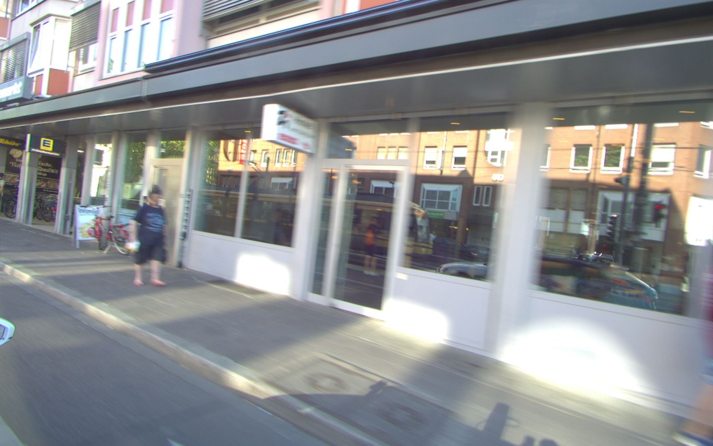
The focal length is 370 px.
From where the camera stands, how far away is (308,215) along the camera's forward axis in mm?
6086

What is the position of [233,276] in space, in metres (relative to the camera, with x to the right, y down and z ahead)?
(-2.41, 0.81, 7.08)

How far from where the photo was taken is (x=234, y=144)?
8.62 meters

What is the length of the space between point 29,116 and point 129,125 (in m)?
4.19

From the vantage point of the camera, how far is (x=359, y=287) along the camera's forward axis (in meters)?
9.75

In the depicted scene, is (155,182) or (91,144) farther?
(91,144)

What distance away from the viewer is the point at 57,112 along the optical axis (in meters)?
9.05

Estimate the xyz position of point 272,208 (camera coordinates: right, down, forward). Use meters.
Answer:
(-2.32, -0.64, 9.89)

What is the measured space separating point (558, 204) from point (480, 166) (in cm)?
306

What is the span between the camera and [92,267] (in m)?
7.47

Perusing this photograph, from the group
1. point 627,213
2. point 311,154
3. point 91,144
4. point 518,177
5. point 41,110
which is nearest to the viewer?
point 518,177

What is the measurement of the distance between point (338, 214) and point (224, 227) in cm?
397

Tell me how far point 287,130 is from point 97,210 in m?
7.18

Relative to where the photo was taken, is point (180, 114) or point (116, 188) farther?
point (116, 188)

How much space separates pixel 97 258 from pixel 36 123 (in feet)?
15.9

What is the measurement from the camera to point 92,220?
954 centimetres

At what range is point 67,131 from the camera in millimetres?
9916

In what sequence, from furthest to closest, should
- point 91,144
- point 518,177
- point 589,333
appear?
point 91,144 → point 518,177 → point 589,333

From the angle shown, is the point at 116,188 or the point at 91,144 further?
the point at 91,144

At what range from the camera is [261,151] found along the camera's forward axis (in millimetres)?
9342

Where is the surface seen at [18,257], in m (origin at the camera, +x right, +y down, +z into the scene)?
(-7.35, 0.50, 7.93)

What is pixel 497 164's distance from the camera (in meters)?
9.77

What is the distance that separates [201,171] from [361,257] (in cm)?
824
